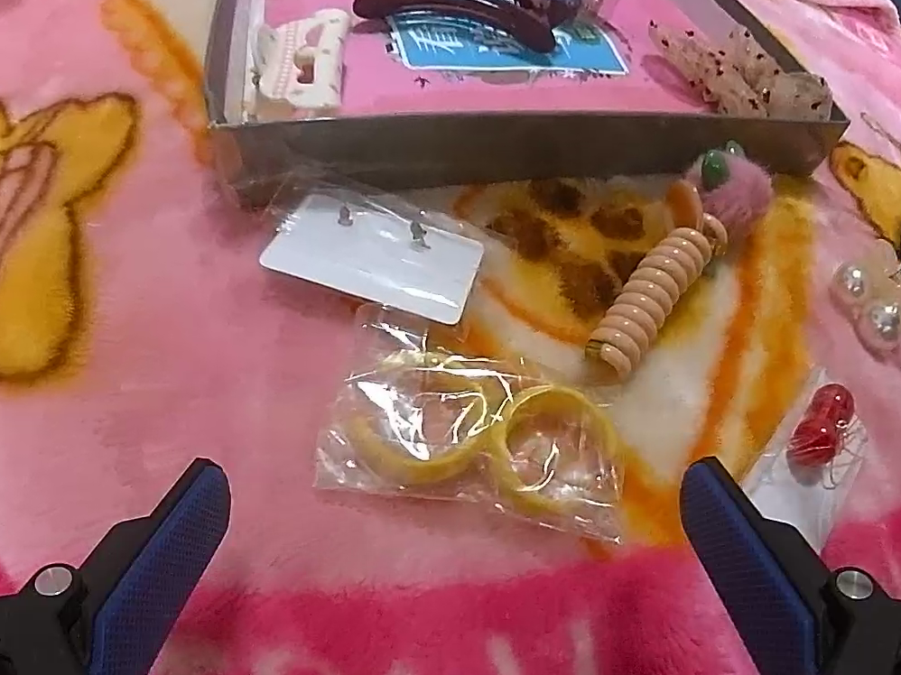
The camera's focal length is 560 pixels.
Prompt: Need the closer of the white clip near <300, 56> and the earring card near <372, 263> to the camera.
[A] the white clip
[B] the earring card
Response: [B]

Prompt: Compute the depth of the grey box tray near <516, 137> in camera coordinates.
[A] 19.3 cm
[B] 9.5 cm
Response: [A]

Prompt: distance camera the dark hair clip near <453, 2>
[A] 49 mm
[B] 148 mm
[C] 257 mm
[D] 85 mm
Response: [C]

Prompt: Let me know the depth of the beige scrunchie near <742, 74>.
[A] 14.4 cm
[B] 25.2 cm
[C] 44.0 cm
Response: [B]

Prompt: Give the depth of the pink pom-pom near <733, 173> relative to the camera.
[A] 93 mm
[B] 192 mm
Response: [B]

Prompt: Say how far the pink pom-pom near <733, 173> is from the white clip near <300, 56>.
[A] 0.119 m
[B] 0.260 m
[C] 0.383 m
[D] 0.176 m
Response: [D]

